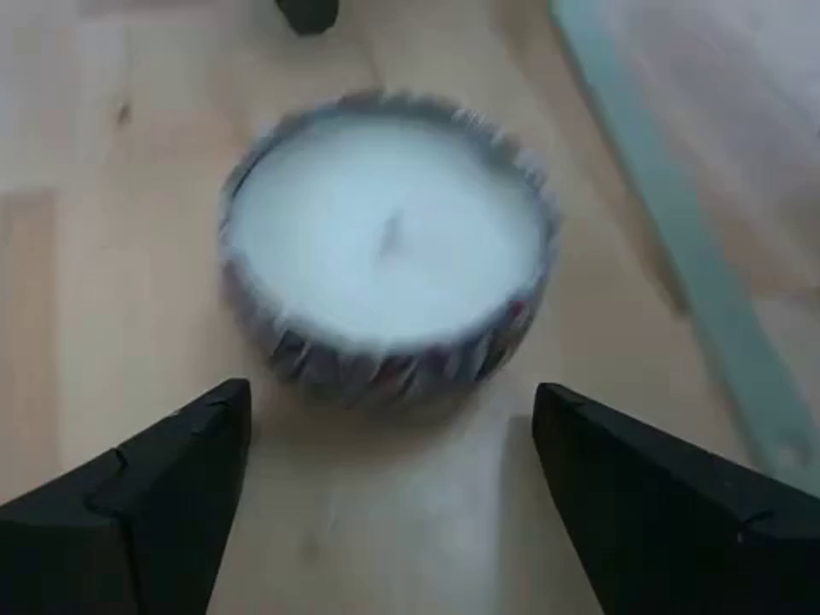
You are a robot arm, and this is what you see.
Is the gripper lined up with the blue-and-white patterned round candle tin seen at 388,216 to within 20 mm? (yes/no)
No.
